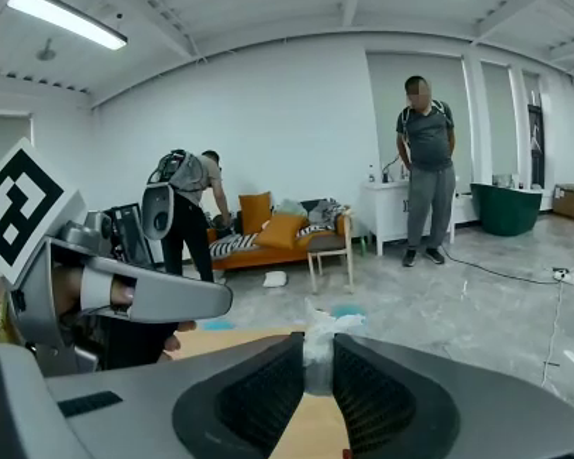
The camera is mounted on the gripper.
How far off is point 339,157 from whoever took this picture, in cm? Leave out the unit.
242.1

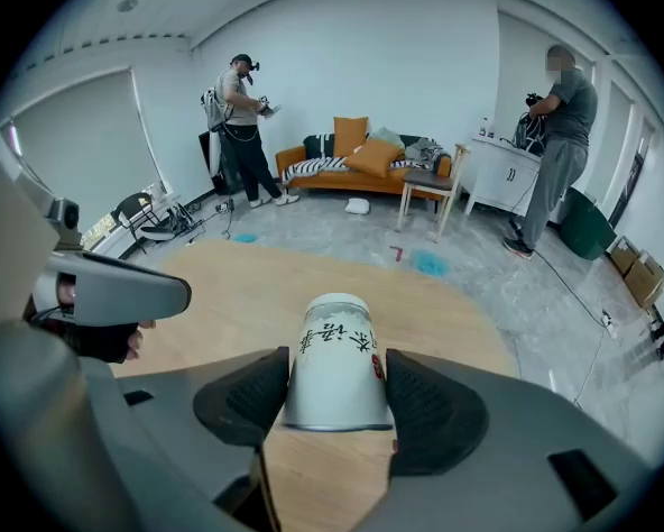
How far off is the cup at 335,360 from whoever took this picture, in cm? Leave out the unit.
8.1

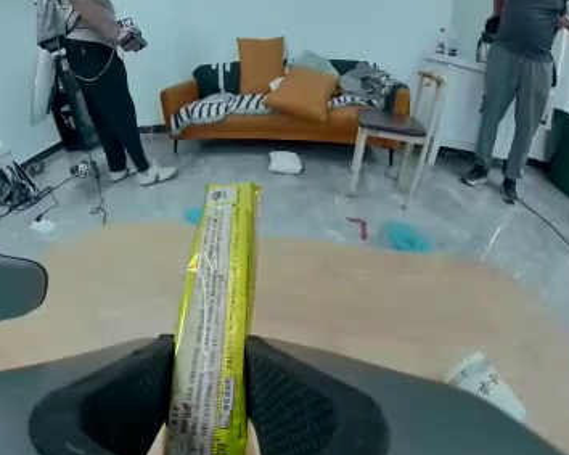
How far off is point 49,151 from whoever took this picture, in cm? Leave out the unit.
186.0

